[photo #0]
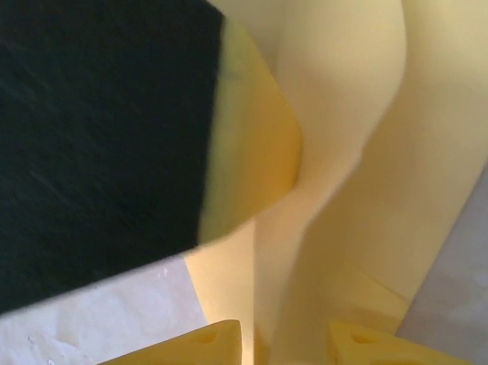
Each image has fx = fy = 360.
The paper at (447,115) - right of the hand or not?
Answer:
yes
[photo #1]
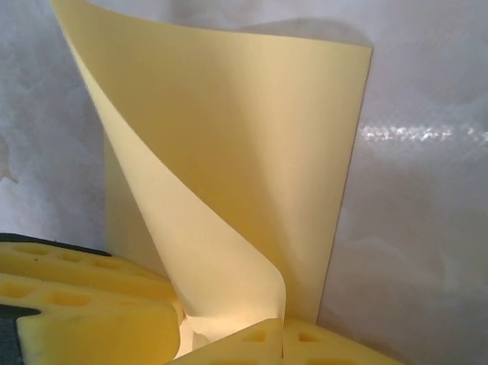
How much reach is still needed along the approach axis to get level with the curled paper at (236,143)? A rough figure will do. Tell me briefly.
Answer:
19 millimeters more.
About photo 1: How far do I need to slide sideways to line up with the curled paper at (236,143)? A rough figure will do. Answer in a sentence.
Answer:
It's 12 millimeters left.
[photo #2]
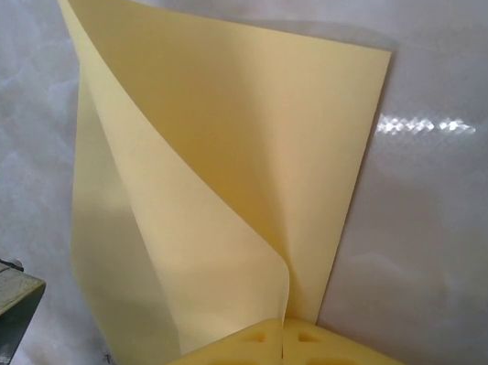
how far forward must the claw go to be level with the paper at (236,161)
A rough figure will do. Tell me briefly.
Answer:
Estimated 12 millimeters.
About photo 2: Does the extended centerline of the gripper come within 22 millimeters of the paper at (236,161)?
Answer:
no
